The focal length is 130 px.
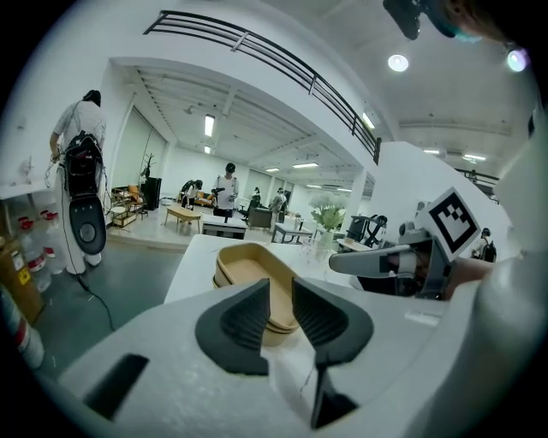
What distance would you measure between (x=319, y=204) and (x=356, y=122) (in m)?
3.65

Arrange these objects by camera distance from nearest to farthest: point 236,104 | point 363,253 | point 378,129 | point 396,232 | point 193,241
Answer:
point 363,253 < point 193,241 < point 236,104 < point 396,232 < point 378,129

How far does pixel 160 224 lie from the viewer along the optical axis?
8.247 feet

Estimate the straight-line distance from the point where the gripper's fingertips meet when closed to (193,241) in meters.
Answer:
0.41

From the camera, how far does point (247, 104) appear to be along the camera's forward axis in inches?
80.01

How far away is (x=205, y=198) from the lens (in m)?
5.59

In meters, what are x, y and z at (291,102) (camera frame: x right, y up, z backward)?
(0.203, 1.751, -1.610)

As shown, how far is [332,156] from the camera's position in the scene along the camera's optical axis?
3.51 metres

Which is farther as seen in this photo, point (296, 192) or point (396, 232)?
point (296, 192)

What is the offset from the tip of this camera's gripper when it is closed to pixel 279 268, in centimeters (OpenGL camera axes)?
(-0.6, -5.4, -14.1)

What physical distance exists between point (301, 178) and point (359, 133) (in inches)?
118.45

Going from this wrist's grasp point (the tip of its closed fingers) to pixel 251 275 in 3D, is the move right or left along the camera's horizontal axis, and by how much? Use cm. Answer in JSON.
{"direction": "left", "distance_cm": 6.3}

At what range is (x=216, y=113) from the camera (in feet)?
7.68

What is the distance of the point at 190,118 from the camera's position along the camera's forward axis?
2.65 meters

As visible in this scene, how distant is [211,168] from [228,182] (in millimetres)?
3641

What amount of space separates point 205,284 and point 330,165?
487.4 cm

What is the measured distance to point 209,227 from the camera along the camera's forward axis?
1.55 m

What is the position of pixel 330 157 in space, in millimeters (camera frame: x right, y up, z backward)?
(1603, 1761, -3597)

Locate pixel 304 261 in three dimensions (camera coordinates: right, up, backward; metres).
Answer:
(0.093, -0.166, -0.444)

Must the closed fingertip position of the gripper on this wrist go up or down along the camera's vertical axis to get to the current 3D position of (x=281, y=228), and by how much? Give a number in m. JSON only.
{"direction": "down", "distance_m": 0.186}

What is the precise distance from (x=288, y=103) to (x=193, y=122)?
10.149 feet

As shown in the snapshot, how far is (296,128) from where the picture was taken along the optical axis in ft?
8.50

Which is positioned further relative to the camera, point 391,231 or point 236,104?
point 391,231

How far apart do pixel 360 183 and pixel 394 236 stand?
1687 mm

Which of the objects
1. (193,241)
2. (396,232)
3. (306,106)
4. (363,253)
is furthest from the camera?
(396,232)

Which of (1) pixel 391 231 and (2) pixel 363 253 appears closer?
(2) pixel 363 253

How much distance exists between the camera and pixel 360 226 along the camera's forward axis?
96.72 inches
